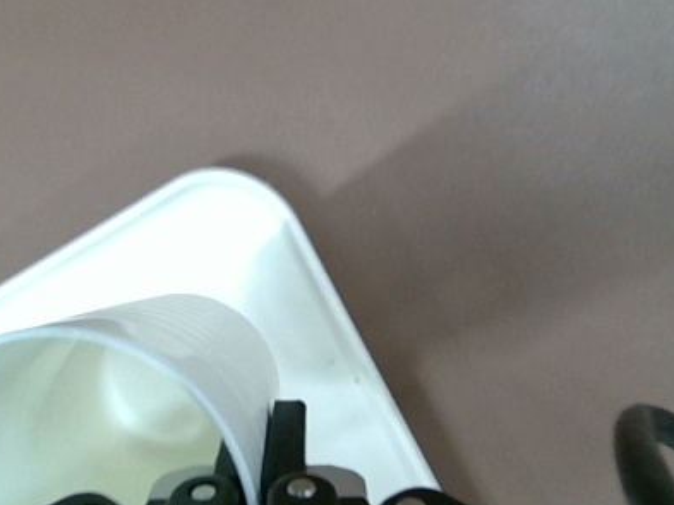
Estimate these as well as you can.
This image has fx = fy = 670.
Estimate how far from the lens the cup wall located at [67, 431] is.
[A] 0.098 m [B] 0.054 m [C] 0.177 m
C

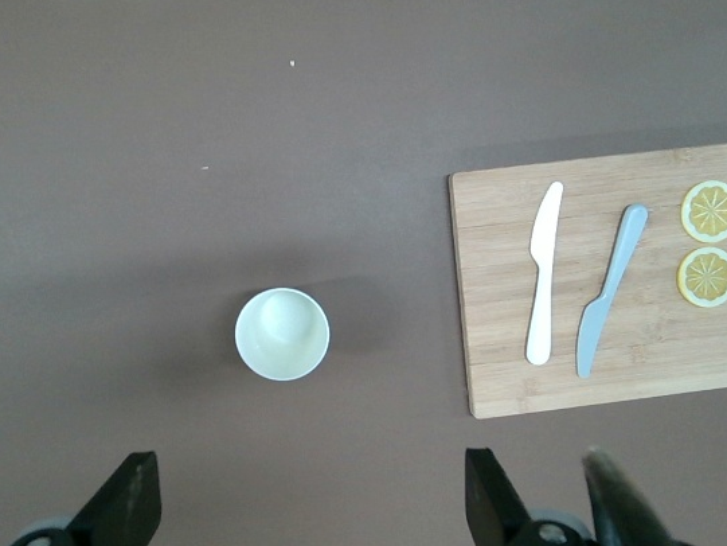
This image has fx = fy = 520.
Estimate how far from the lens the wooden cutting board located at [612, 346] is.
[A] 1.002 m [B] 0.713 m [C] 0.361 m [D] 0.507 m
D

